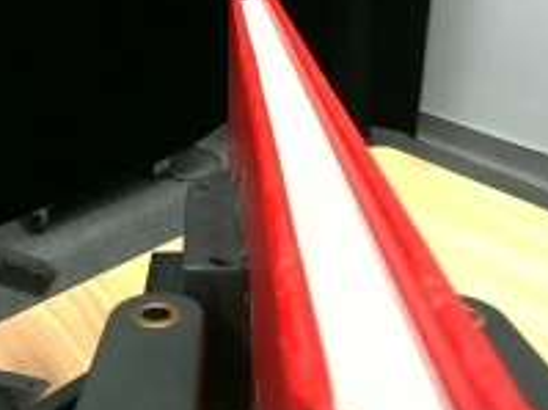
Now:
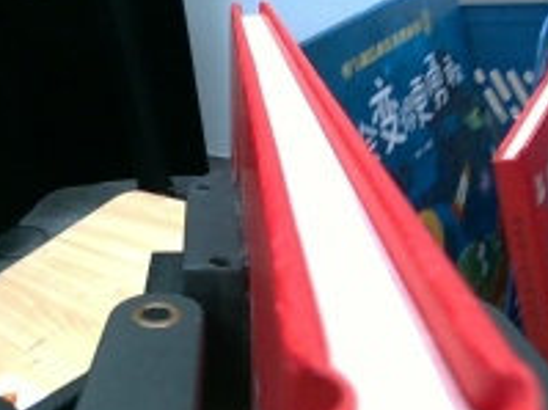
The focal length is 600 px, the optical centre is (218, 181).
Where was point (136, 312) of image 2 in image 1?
on the gripper
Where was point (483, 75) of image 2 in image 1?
out of view
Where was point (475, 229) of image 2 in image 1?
out of view
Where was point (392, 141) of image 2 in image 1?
out of view
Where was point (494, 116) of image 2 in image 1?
out of view
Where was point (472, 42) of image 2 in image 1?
out of view
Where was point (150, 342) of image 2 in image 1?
on the gripper
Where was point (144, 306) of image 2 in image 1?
on the gripper
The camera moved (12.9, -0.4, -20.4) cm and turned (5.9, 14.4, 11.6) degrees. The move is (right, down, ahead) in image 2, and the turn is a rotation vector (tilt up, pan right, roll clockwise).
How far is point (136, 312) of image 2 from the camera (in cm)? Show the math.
Same point in image 1: it moves with the camera, so can't triangulate
Estimated depth ≈ 7.4 cm
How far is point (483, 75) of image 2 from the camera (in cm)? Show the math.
Same point in image 1: out of view, so can't triangulate
Estimated depth ≈ 41.3 cm
